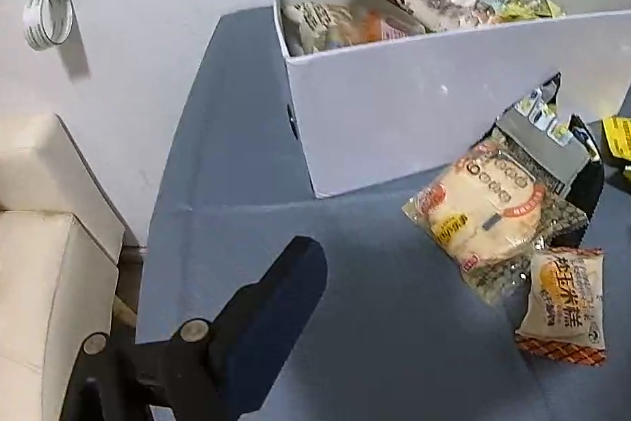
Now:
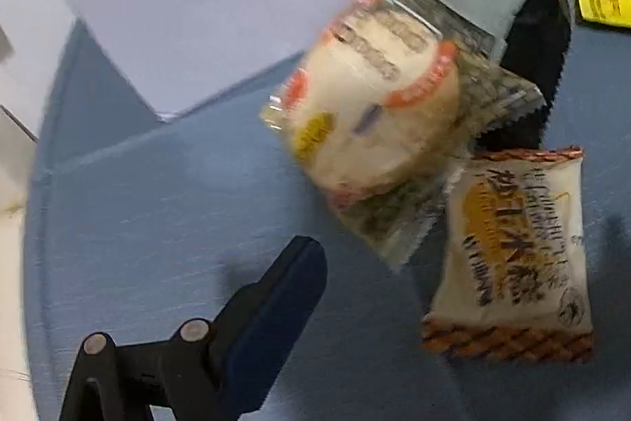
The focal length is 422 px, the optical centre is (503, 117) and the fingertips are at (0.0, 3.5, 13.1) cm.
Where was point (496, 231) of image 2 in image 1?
[558, 287]
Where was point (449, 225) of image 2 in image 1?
[532, 283]
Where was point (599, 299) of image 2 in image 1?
[609, 332]
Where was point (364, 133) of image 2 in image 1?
[488, 229]
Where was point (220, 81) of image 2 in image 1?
[367, 180]
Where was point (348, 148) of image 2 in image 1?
[476, 236]
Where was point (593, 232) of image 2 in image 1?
[608, 295]
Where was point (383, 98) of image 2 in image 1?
[501, 211]
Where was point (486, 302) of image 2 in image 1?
[551, 324]
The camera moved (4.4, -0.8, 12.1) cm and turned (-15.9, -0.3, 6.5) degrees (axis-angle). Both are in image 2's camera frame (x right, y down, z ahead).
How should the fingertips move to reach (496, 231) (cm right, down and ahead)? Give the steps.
Match in image 1: (558, 287)
Lens distortion: too large to triangulate
Depth by eye ≈ 13.5 cm
Right of the camera = (x − centre x) × depth ÷ focal length = (496 − 503) × 13.5 ÷ 422 = -0.2 cm
Down from the camera = (y − centre y) × depth ÷ focal length = (231 − 117) × 13.5 ÷ 422 = 3.6 cm
Offset = (right, down, depth) − fingertips = (-0.2, 3.6, 13.5) − (0.0, 3.5, 13.1) = (-0.2, 0.1, 0.4) cm
Between the fingers? yes
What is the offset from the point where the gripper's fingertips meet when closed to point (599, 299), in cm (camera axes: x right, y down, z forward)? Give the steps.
Match in image 1: (609, 332)
Lens distortion: too large to triangulate
Depth by eye ≈ 14.3 cm
Right of the camera ≈ 3.6 cm
Down from the camera ≈ 6.8 cm
Offset = (right, down, depth) − fingertips = (3.6, 6.8, 14.3) − (0.0, 3.5, 13.1) = (3.6, 3.3, 1.2) cm
Between the fingers? no
